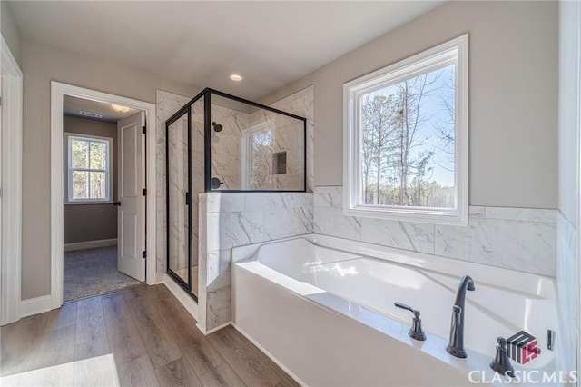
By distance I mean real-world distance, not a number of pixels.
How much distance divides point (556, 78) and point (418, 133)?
0.80 m

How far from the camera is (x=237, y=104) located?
2367 millimetres

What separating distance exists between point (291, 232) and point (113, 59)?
2.63 m

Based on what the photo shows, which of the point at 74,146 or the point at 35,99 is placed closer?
the point at 35,99

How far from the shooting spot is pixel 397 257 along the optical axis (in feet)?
6.62

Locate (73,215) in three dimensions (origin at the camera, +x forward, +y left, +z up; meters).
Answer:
(4.48, 4.07, -0.42)

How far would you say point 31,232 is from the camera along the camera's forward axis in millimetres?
2150

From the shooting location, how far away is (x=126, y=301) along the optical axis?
95.0 inches

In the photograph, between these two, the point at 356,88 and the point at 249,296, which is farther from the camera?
the point at 356,88

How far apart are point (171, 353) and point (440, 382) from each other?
1.63m

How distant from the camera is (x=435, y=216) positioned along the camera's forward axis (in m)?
1.83

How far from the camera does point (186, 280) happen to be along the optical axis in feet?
8.20

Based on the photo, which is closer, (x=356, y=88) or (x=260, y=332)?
(x=260, y=332)

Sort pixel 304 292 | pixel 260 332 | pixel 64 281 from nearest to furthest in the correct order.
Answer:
pixel 304 292, pixel 260 332, pixel 64 281

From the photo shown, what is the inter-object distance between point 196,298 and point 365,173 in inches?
78.7

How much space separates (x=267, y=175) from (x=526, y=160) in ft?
7.19

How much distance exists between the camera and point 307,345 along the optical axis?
1.35 metres

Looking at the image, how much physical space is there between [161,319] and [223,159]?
1568 millimetres

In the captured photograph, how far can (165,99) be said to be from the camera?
9.73ft

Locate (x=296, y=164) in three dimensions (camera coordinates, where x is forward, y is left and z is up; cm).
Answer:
(294, -7, 35)

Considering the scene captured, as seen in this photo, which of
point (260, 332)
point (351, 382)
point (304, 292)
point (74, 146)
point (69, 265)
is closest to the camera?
point (351, 382)

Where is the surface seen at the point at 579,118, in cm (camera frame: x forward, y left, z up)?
(74, -89, 23)

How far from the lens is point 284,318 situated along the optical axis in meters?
1.50
